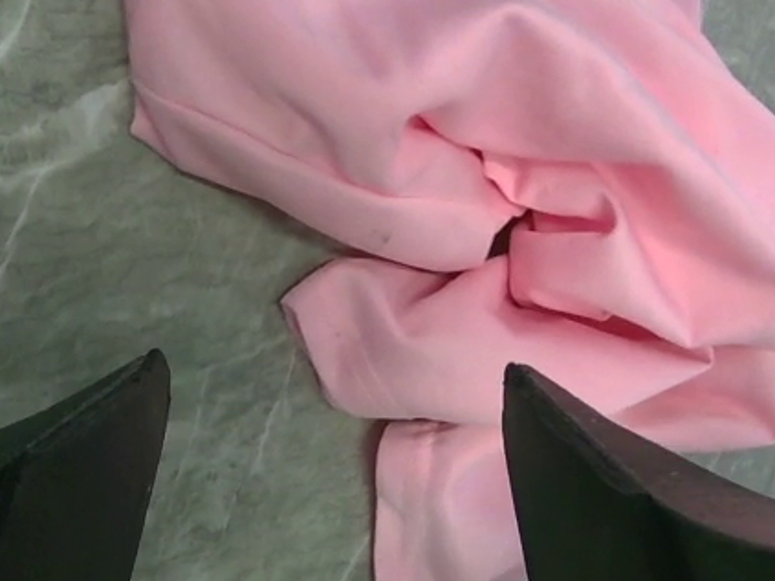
1. fingertips to the shirt at [338, 382] under 0.07 meters?
no
